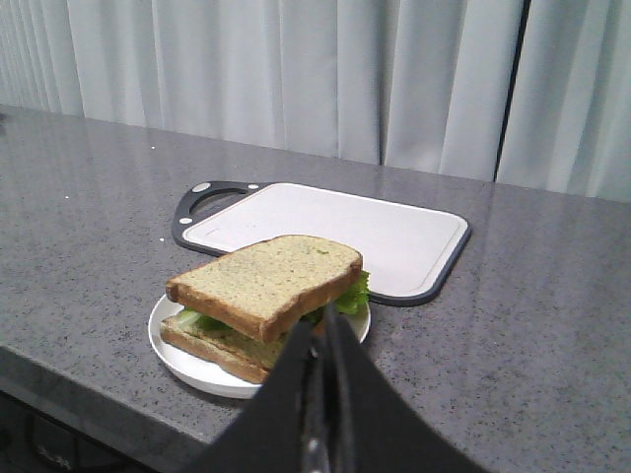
Q1. I need to know if the spot at pixel [356, 87] is closer than 26 in to the camera.
Options: Yes | No
A1. No

Q2. What's the z-distance of the spot at pixel [628, 32] from the camera?
Options: 16.8 in | 11.2 in | 25.4 in | 38.3 in
A2. 25.4 in

Q3. Compare the depth of the spot at pixel [50, 87] and the spot at pixel [175, 231]. Which is farther?
Options: the spot at pixel [175, 231] | the spot at pixel [50, 87]
A3. the spot at pixel [50, 87]

Q4. What is the Euclidean distance between the spot at pixel [356, 87] and the spot at pixel [402, 193]?
Options: 5.3 in | 8.8 in
A4. 8.8 in

Q5. how far apart the spot at pixel [175, 231] and the spot at pixel [628, 32]
Options: 38.1 in | 11.1 in | 16.7 in | 25.3 in
A5. 25.3 in

Q6. Find the depth of the spot at pixel [402, 193].
Options: 113.7 in | 29.2 in | 57.6 in
A6. 29.2 in

Q7. How far apart, point to point, are the spot at pixel [404, 96] and the spot at pixel [121, 47]?
Options: 25.2 in | 12.3 in
A7. 25.2 in

